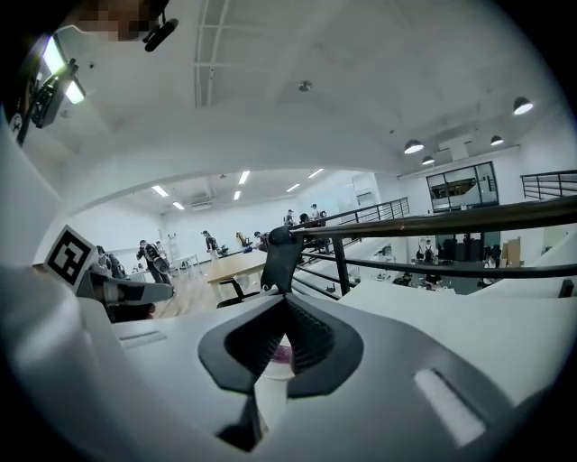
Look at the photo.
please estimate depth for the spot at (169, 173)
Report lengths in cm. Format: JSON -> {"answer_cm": 151.4}
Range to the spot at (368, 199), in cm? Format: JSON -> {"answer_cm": 503.1}
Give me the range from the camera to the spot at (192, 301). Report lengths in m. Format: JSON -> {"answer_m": 2.252}
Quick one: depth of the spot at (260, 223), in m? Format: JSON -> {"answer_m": 6.658}
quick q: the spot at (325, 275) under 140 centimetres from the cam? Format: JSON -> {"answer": true}
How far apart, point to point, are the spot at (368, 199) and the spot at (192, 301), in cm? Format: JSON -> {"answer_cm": 651.2}
